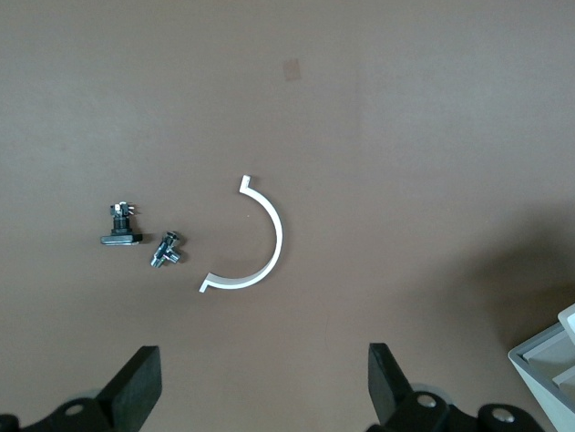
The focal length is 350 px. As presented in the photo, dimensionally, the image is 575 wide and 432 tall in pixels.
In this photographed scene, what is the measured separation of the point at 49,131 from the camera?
0.532m

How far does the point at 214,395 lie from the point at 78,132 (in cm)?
48.0

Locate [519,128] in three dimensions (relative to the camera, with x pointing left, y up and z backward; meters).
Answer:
(-0.342, 0.128, -0.515)

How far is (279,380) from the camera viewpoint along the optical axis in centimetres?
59.6

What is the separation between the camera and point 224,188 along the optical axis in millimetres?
540

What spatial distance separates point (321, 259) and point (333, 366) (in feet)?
0.622

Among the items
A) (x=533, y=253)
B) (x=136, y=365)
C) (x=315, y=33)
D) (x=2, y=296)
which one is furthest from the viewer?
(x=2, y=296)

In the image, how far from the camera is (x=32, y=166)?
542mm

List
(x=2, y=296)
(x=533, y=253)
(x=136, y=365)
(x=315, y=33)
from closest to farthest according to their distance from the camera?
(x=136, y=365) → (x=315, y=33) → (x=533, y=253) → (x=2, y=296)

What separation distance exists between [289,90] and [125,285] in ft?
1.321

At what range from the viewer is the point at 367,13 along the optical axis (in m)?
0.493

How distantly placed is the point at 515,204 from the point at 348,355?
0.355 metres

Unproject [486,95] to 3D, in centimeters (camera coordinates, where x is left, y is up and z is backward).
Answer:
(-28.8, 17.5, -50.8)

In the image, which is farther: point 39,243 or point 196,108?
point 39,243

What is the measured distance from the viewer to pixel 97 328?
588mm

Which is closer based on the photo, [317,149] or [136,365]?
[136,365]

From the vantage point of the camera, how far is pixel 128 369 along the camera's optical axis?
127 millimetres

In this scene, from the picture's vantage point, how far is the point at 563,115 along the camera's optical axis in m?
0.510

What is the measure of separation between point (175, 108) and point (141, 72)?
70 mm

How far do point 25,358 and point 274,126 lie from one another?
1.897 ft

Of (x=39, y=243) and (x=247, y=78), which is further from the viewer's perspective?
(x=39, y=243)

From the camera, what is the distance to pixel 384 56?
0.502m

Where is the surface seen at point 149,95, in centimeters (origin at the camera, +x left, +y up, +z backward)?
(20.2, 17.7, -51.9)
